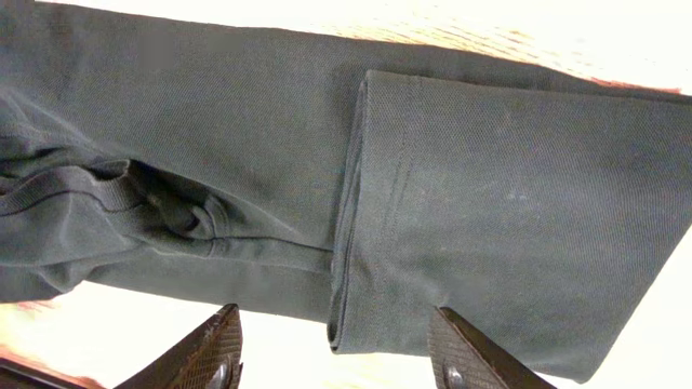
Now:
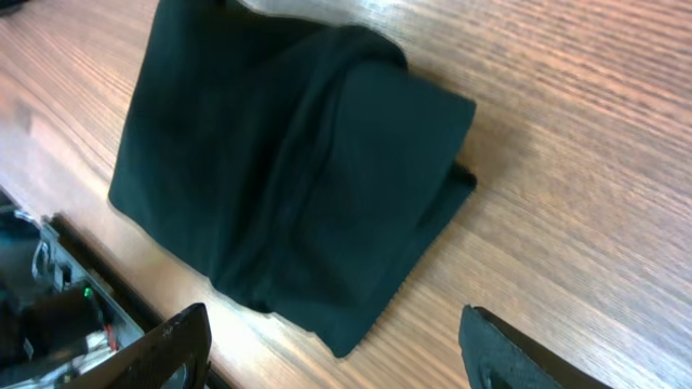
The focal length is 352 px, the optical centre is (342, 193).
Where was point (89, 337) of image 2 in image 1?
out of view
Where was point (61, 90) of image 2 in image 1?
out of view
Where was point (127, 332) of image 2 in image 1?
out of view
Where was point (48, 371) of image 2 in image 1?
out of view
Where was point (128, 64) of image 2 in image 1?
out of view
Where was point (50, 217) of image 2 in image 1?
out of view
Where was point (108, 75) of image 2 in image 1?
out of view
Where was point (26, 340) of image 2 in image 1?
out of view
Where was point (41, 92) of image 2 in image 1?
out of view
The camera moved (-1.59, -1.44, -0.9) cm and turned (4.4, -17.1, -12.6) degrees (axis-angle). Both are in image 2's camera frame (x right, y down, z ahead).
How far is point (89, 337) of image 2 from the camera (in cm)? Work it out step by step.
Same point in image 1: out of view, so can't triangulate
Estimated depth ~ 36.8 cm
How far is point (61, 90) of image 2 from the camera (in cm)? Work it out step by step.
Same point in image 1: out of view, so can't triangulate
Estimated depth ~ 38.0 cm
